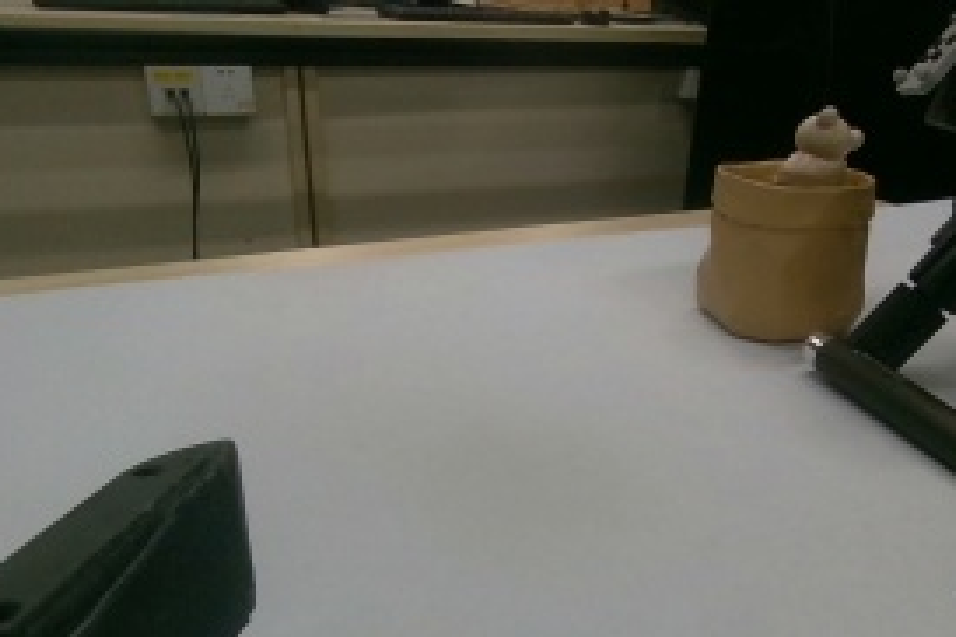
Question: Which way, left or right, is the correct direction to pan the camera to centre the wall socket?
Answer: left

Question: Would a gripper entering from the left border of the photo reach the wall socket sooner than one entering from the right border?
Answer: yes

